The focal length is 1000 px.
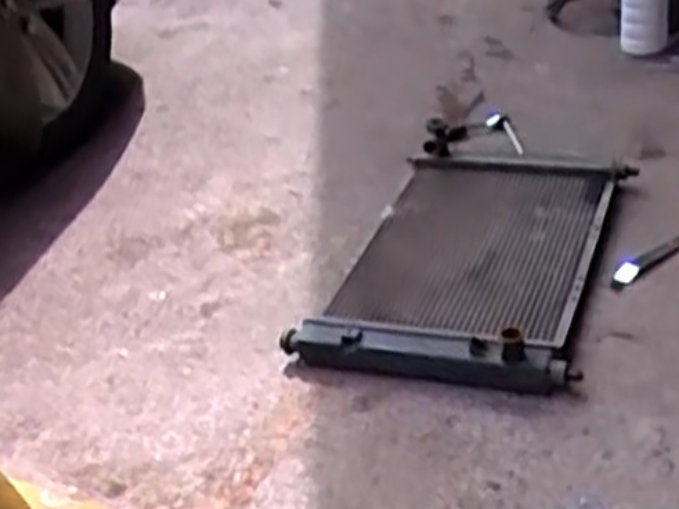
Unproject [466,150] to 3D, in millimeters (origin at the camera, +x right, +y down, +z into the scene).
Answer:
(241, -198, 1891)

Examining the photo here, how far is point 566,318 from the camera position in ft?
4.603

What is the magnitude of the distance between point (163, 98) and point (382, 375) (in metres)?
1.197

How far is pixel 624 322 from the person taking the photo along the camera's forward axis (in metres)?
1.437

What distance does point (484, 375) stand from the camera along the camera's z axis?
51.25 inches

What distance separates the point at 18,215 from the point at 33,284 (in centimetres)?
16.3

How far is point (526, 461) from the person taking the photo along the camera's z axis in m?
1.206

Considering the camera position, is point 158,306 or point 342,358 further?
point 158,306

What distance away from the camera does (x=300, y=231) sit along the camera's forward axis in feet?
5.706

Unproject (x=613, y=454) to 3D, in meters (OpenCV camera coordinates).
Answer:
(0.326, 0.239, 1.172)

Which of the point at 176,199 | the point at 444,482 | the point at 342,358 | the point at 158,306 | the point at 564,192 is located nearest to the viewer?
the point at 444,482

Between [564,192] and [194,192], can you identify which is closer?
[564,192]

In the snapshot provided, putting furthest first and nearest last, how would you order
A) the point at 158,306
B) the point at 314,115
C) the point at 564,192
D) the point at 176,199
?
the point at 314,115 > the point at 176,199 > the point at 564,192 > the point at 158,306

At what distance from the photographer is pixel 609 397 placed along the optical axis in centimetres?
127.1

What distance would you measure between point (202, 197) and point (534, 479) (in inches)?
37.73

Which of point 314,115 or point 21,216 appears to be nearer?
point 21,216

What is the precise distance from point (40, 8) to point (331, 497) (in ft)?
3.895

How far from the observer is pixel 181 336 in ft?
4.941

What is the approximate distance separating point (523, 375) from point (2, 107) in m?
1.061

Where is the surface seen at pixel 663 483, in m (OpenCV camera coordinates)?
(0.376, 0.266, 1.138)

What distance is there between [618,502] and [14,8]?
136.6 centimetres

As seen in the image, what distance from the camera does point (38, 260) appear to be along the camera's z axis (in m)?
1.728

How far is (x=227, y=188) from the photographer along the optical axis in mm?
1944
